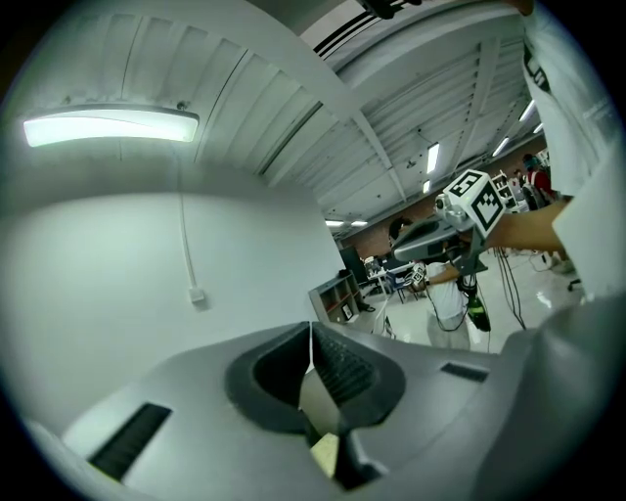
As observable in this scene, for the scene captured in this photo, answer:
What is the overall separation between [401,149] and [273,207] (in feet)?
8.20

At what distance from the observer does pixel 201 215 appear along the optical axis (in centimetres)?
101.8

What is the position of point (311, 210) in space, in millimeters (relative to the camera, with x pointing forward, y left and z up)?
(2213, 11, 596)

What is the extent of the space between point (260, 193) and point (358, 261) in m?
1.86

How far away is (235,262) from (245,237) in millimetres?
267

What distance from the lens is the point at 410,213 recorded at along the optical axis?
4690 mm

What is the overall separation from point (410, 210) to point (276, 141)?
517.6cm

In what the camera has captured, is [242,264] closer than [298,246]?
Yes

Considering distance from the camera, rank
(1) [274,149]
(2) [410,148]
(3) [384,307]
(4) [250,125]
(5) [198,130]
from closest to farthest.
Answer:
(5) [198,130] → (4) [250,125] → (1) [274,149] → (3) [384,307] → (2) [410,148]

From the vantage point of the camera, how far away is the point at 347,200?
359.5cm

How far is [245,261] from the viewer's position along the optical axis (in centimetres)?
116.8

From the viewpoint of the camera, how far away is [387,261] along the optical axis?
143.14 inches

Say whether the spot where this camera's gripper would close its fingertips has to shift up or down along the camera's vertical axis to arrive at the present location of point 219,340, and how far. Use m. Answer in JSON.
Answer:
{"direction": "down", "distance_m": 0.554}

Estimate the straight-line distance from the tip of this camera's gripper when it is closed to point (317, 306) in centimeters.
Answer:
147.4

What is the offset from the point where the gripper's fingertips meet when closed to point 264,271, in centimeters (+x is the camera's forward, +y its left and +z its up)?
(116.1, 43.3, -14.2)

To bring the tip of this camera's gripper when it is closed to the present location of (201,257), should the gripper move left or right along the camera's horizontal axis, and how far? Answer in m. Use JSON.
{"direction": "left", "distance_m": 0.812}

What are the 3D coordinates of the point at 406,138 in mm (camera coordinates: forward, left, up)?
(1842, -1552, 1839)

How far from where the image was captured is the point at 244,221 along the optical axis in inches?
51.25

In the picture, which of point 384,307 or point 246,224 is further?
point 384,307

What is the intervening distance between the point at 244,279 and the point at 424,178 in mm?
5442

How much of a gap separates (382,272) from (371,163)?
264.8 centimetres

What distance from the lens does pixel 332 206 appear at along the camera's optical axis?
365.1cm

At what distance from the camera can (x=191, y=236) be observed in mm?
909

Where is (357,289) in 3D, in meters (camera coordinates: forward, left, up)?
(2.073, -0.663, -0.581)

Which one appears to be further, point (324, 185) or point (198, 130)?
point (324, 185)

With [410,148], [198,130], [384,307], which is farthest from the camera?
[410,148]

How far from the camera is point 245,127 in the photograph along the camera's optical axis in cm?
102.1
